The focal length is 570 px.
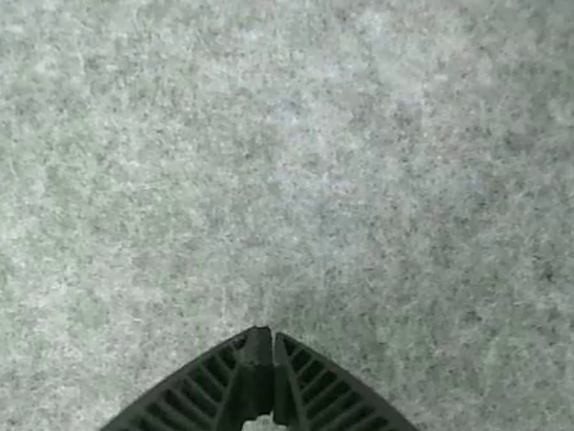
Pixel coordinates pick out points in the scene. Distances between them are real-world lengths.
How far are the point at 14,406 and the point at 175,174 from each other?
0.220 ft

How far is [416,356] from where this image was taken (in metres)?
0.131

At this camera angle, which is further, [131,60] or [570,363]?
[131,60]

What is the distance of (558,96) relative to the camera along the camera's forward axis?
0.448ft

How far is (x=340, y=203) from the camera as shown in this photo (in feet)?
0.452

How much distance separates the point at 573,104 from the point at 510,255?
0.039 m

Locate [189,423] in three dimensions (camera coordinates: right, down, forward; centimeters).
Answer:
(-1.6, 3.5, 9.4)

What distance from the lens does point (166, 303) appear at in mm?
138

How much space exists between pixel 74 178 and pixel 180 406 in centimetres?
7.0

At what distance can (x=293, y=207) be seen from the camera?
139mm

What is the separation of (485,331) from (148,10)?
11.3 centimetres

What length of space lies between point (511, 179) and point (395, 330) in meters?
0.045

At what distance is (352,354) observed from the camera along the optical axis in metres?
0.132

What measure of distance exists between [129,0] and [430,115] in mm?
80

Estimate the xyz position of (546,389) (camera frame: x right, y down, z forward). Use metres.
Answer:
(0.059, 0.039, 0.127)

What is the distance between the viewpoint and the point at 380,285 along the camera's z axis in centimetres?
13.4

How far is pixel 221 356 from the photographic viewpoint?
11.7 centimetres

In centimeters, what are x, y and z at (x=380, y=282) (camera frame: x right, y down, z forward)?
(2.2, 1.6, 13.4)

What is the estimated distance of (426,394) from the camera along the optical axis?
0.424 ft

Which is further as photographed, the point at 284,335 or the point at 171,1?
the point at 171,1
